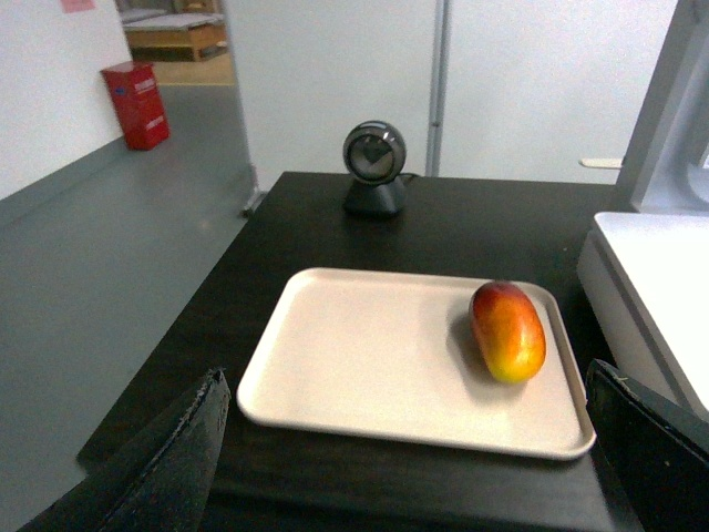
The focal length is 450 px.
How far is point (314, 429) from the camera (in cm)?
36.7
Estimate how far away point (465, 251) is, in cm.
58.9
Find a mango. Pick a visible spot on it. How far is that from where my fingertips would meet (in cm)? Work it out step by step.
Where the fingertips would meet: at (403, 376), depth ≈ 10.0 cm
Mango: at (507, 330), depth ≈ 38.6 cm
Forward = object depth - fingertip depth = 38.6 - 10.0 = 28.6 cm
Right of the fingertips ≈ 11.5 cm
Down from the fingertips ≈ 2.5 cm
Distance = √(forward² + right² + down²) = √(28.6² + 11.5² + 2.5²) = 30.9 cm
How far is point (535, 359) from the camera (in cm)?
37.9
